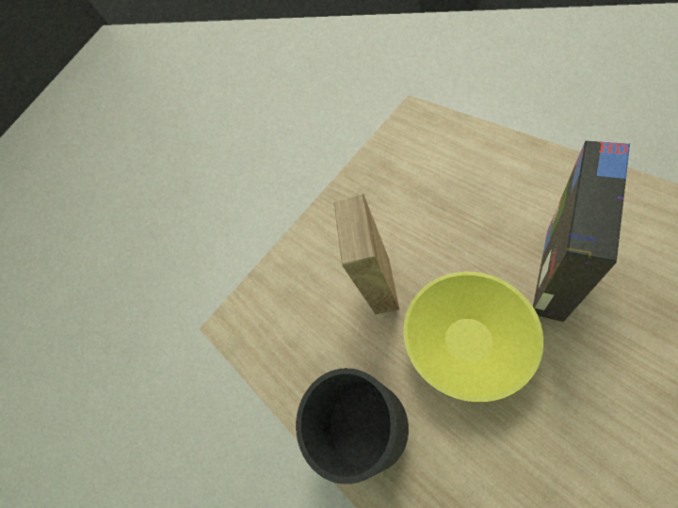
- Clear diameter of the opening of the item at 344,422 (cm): 5 cm
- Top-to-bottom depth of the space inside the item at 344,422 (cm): 6 cm
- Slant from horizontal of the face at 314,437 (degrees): 89 degrees
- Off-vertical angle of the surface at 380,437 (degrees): 90 degrees
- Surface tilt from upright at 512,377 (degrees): 42 degrees
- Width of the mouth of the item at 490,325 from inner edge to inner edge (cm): 8 cm
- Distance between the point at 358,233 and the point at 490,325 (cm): 12 cm
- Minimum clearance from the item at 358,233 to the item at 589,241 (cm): 9 cm
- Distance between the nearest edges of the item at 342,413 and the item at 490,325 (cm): 2 cm
